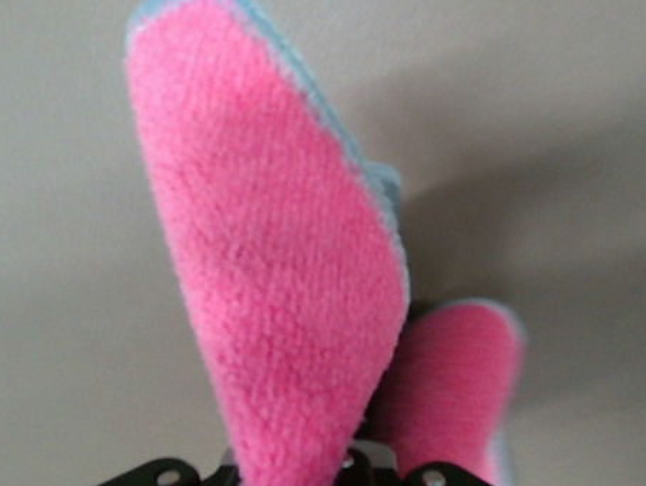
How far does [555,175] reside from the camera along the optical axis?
0.21 meters

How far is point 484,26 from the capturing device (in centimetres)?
20.0

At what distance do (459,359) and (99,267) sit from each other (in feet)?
0.55

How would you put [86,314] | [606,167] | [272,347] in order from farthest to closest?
1. [86,314]
2. [606,167]
3. [272,347]

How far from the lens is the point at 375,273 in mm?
115

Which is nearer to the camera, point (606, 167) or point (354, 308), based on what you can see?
point (354, 308)

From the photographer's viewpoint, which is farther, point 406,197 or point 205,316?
point 406,197

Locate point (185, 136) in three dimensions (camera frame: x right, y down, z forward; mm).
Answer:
(-27, -21, 112)

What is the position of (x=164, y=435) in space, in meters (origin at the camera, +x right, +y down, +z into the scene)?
(-0.076, 0.092, 0.275)

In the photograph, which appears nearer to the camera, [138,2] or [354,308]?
[354,308]

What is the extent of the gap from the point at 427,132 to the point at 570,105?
0.06 meters

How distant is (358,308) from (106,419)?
0.21 metres

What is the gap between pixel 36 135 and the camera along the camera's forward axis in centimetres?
24.8

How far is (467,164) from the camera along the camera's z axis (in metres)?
0.21

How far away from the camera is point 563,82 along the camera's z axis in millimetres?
200

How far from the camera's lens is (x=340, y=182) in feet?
0.38

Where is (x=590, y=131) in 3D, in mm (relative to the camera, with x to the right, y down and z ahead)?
(102, -43, 203)

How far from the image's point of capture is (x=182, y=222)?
111 millimetres

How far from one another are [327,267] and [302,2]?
0.14 metres

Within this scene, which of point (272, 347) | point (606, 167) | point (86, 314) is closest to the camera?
point (272, 347)

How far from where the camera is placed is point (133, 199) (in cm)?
24.6

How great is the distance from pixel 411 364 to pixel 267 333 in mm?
83

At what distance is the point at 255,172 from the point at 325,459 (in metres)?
0.06
